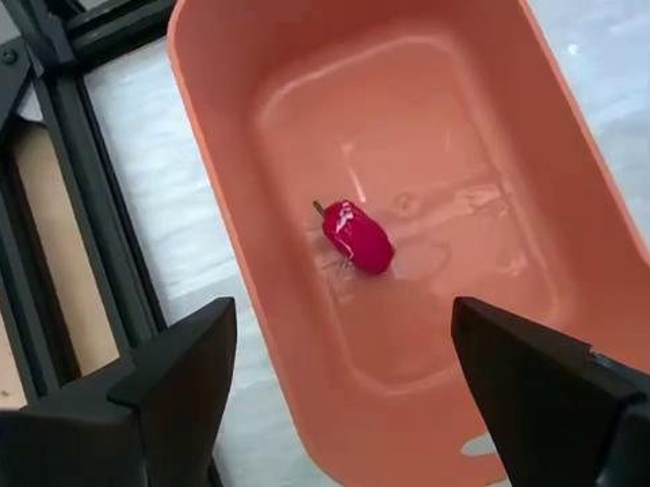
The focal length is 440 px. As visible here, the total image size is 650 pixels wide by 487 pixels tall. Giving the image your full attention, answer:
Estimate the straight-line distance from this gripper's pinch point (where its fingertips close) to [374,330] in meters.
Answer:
0.119

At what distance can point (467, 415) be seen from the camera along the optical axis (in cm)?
18.1

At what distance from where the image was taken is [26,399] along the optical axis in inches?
8.87

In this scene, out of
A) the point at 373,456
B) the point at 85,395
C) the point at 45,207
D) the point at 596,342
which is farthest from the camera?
the point at 45,207

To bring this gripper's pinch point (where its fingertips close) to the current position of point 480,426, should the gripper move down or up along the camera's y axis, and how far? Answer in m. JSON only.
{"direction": "down", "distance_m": 0.050}

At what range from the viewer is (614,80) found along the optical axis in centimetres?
23.1

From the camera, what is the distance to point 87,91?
25.6 cm

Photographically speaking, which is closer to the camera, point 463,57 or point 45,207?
point 463,57

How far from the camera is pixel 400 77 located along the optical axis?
0.236m

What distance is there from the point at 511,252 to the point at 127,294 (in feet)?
0.652

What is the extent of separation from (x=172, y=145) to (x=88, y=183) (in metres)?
0.051

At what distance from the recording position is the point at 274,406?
0.228 metres

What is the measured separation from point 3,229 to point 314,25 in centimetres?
20.6

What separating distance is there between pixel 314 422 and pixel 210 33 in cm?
16.2

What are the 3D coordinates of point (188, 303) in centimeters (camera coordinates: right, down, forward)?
(-7.5, 3.3, 23.7)

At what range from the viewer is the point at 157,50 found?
255 mm

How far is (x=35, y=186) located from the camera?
0.831 ft

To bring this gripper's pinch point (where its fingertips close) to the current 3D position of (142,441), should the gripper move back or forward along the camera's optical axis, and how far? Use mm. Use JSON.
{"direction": "back", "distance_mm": 51}

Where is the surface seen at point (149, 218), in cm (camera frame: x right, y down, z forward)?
(-10.0, -1.4, 24.4)

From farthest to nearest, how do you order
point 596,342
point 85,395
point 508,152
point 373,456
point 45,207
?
point 45,207
point 508,152
point 596,342
point 373,456
point 85,395

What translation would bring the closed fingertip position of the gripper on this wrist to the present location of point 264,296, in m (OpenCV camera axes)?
(-0.027, 0.000, 0.051)

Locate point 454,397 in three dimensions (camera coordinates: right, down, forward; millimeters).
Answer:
(60, 72, 208)

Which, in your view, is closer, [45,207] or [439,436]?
[439,436]

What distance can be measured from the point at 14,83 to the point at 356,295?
230 mm

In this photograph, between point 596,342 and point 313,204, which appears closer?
point 596,342

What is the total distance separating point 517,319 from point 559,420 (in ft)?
0.080

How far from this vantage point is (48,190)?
0.828 ft
